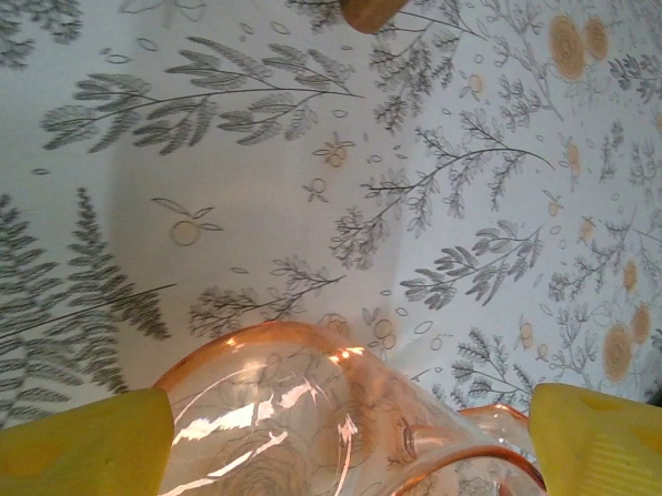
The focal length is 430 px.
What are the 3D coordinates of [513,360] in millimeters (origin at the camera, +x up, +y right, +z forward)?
(-59, 96, 225)

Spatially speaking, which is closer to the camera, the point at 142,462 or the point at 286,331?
the point at 142,462

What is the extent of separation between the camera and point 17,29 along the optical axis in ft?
0.38

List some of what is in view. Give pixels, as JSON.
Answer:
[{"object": "pink glass dripper", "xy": [316, 425]}]

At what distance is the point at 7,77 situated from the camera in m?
0.11

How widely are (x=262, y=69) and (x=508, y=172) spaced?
0.14 metres

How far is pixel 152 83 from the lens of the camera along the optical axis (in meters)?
0.13

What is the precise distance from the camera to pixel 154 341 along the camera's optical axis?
13.1 cm

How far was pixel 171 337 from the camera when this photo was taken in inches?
5.26

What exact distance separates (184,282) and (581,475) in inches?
4.43

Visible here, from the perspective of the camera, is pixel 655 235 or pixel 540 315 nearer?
pixel 540 315

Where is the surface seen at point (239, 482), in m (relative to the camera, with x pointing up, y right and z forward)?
(-0.078, -0.031, 0.144)

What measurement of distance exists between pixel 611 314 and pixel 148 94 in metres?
0.30

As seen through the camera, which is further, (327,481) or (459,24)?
(459,24)

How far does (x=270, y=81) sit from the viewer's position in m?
0.15

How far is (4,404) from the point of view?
4.38 inches

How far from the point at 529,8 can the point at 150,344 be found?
25.9 centimetres

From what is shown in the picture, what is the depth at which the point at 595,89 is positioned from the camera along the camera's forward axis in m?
0.28
